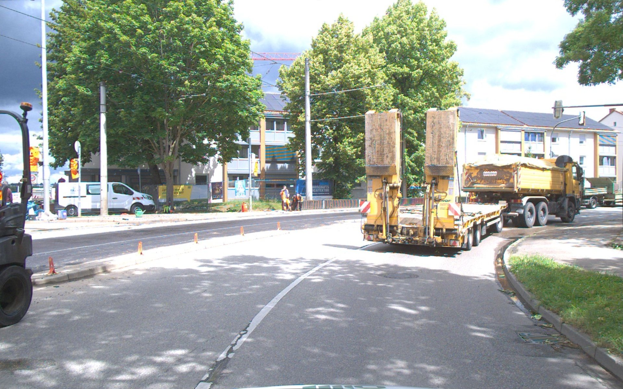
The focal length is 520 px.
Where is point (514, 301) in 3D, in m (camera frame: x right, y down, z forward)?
(2.90, 1.55, 7.71)

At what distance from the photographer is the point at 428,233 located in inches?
499

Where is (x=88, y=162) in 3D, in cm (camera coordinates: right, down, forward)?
(-1718, -204, 3950)

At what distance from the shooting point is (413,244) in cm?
1295

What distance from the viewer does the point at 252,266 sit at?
10.6 m

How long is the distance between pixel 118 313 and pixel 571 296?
5.84 m

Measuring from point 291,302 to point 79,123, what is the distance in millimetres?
30670

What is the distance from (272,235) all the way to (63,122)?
74.0ft

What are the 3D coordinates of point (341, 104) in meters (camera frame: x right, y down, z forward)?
(1.99, -6.72, 42.56)

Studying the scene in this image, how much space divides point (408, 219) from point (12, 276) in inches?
376

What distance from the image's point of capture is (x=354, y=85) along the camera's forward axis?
1598 inches

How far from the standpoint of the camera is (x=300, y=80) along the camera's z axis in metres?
39.9

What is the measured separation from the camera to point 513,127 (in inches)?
2414

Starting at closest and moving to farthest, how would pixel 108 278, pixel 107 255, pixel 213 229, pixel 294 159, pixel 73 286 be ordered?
pixel 73 286, pixel 108 278, pixel 107 255, pixel 213 229, pixel 294 159

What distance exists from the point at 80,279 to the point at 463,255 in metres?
8.61

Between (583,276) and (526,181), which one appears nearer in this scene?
(583,276)

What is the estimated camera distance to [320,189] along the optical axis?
140ft

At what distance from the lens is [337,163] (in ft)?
143

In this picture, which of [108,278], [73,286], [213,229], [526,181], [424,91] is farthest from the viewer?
[424,91]

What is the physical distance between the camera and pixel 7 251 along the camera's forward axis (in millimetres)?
5799

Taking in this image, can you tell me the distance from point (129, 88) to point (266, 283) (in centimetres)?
2772

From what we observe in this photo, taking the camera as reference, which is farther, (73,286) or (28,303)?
(73,286)

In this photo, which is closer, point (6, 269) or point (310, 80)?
point (6, 269)
